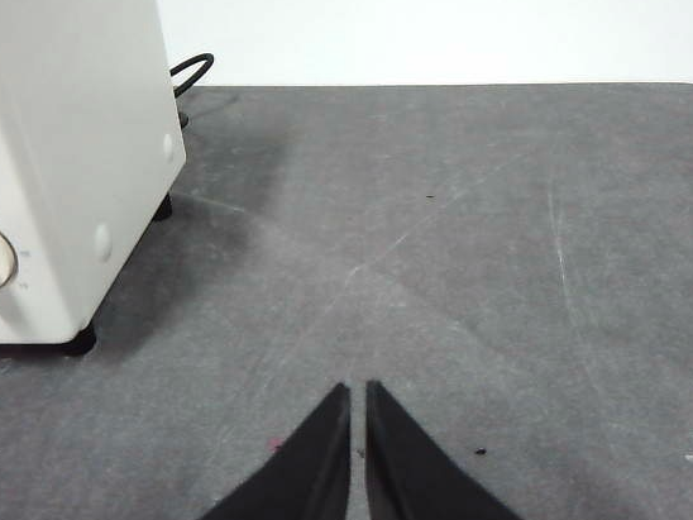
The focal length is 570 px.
A string stretched from the surface at 254,247 to the surface at 82,43 would measure 161 mm.
The surface at 254,247 sits 386 mm from the camera.
Between the surface at 646,457 and the surface at 407,348, the more distant from the lens is the surface at 407,348.
The segment joining the surface at 134,147 and the surface at 66,13 has a length of 87 mm.
Given the surface at 66,13 and the surface at 134,147, the farther one from the lens is the surface at 134,147.
The surface at 82,43 has a depth from the camera of 270 mm.
